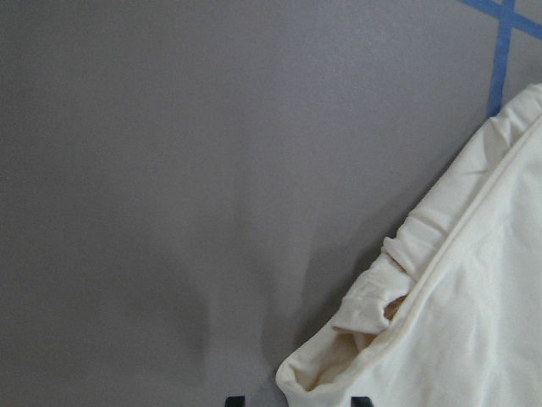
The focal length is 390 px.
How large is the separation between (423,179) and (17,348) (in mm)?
207

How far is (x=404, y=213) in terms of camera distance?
210mm

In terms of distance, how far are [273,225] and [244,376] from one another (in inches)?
2.75

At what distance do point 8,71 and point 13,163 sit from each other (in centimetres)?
3.8

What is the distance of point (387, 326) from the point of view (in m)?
0.170

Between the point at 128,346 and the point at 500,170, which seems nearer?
the point at 128,346

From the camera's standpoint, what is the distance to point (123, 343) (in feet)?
0.545

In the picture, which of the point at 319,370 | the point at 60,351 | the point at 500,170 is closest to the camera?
the point at 60,351

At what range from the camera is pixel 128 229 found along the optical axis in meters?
0.170

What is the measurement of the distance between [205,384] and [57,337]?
6.5cm

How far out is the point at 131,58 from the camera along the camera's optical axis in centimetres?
17.6

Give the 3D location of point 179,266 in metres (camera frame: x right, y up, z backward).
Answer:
(-0.040, -0.027, -0.175)

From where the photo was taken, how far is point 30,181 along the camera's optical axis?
161 mm

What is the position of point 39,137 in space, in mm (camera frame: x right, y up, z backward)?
(-96, 28, -163)

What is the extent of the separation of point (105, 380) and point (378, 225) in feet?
0.477

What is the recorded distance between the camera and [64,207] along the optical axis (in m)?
0.164

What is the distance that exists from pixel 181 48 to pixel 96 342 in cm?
13.4

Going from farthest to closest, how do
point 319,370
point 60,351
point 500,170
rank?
1. point 500,170
2. point 319,370
3. point 60,351

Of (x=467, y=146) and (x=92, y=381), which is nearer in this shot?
(x=92, y=381)

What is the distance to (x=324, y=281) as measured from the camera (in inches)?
7.63

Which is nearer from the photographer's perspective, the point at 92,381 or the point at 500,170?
the point at 92,381

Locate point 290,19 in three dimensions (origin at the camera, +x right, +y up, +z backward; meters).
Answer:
(0.009, 0.093, -0.196)

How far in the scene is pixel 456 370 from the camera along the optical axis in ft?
0.626
